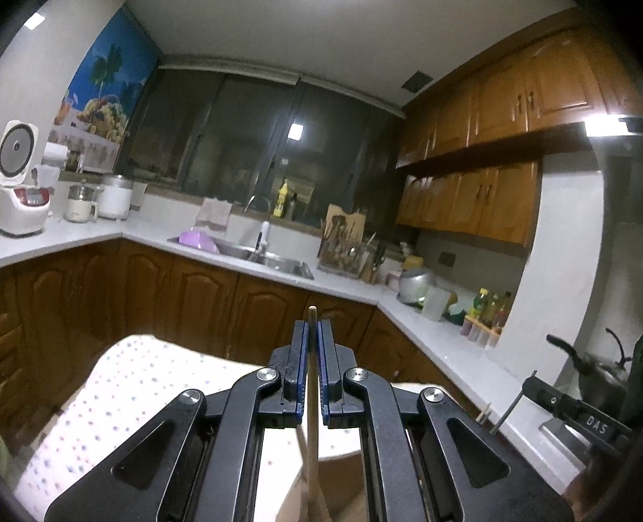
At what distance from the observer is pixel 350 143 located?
5.890 ft

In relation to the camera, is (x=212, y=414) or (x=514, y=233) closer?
(x=212, y=414)

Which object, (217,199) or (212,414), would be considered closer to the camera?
(212,414)

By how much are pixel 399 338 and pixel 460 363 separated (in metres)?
0.328

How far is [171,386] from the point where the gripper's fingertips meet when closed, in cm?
36.9

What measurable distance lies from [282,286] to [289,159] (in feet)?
3.502

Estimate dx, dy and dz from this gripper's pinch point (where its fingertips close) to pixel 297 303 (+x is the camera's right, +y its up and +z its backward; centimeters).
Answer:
(-6.1, -16.2, -108.4)

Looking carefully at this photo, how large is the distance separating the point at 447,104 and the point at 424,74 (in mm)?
286

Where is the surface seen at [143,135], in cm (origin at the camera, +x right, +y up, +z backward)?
(-140.0, 108.4, -154.0)

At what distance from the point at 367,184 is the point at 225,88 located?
56.97 inches

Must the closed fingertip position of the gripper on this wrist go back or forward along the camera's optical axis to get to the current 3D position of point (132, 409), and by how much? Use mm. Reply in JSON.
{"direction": "forward", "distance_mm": 125}

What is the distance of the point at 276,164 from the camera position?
1.754 meters

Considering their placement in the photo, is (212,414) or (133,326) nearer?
(212,414)

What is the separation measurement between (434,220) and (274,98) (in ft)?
4.995

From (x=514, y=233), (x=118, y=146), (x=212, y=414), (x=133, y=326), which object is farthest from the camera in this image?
(x=118, y=146)

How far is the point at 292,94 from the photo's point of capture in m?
1.671

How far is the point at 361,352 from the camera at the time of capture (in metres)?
1.269

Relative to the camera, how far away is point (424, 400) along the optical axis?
6.2 centimetres

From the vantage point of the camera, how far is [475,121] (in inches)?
34.56

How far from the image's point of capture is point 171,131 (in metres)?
1.590

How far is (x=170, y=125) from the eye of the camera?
1.578 meters

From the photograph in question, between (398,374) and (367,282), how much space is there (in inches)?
32.00

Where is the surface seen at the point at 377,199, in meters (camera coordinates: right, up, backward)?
(0.535, 0.508, -1.876)

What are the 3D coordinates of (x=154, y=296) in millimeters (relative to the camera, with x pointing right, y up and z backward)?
(-811, -172, -1115)

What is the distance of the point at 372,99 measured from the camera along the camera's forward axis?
168.3cm

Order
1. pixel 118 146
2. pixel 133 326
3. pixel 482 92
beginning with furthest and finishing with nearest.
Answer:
1. pixel 118 146
2. pixel 133 326
3. pixel 482 92

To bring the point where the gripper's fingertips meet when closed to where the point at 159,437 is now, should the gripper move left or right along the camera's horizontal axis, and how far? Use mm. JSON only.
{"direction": "left", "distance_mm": 41}
